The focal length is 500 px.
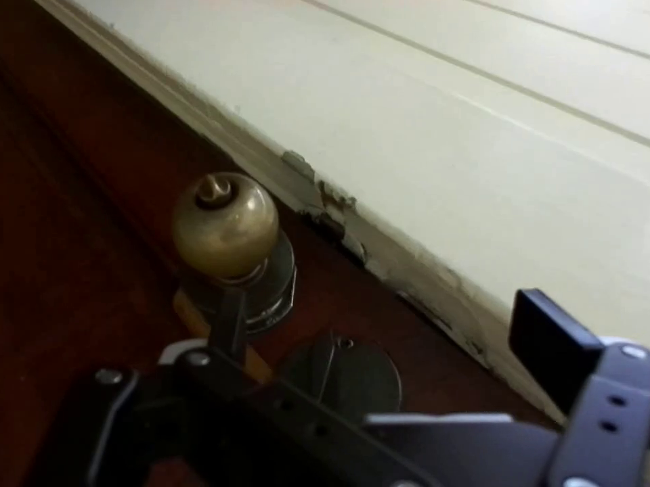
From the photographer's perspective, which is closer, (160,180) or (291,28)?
(160,180)

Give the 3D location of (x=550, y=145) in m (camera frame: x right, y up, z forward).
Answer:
(0.124, 0.054, 0.285)

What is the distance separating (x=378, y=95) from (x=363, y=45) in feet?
0.291

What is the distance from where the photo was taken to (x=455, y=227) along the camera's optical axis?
257 millimetres

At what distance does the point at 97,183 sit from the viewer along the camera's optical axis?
0.387m

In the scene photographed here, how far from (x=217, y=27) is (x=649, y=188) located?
0.338m

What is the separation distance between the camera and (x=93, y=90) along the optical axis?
45.3 centimetres

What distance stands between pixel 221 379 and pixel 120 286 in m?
0.265

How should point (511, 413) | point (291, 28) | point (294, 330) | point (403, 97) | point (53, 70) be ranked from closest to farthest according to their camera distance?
1. point (511, 413)
2. point (294, 330)
3. point (403, 97)
4. point (291, 28)
5. point (53, 70)

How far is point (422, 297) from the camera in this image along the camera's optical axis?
10.79 inches

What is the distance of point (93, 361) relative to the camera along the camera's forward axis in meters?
0.307

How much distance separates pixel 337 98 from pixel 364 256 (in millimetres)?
114

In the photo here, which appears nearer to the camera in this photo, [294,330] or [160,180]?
[294,330]

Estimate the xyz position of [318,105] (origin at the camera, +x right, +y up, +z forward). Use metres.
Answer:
(-0.005, 0.092, 0.334)

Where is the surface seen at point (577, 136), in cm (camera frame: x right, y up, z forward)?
(15.3, 6.5, 31.5)

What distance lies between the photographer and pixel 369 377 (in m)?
0.237

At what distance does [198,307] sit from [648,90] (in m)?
0.313

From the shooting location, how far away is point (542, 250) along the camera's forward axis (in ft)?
0.795

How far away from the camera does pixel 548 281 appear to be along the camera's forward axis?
232mm

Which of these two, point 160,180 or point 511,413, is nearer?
point 511,413

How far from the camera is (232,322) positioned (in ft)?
0.434

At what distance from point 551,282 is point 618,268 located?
30 millimetres

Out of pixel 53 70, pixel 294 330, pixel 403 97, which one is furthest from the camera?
pixel 53 70
